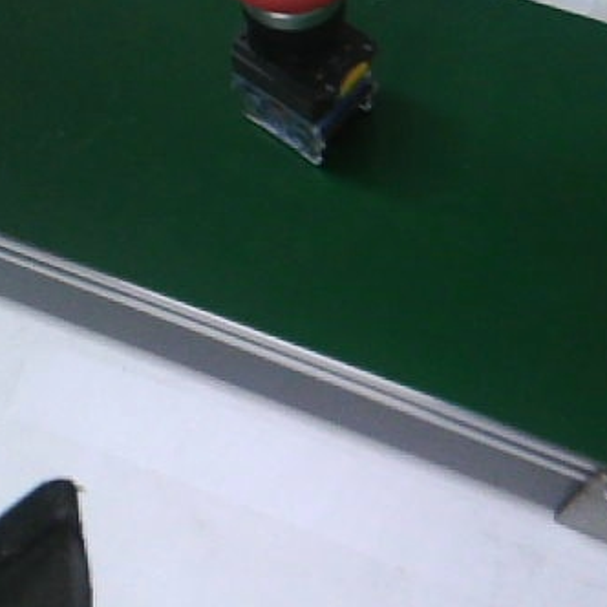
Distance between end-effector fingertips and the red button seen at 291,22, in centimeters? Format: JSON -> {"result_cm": 15}
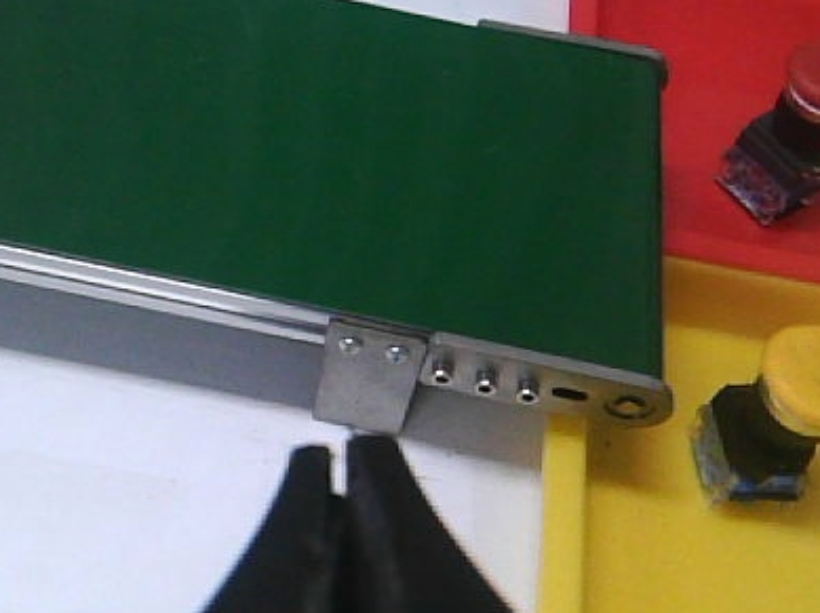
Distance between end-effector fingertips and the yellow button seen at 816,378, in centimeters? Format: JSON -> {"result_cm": 26}
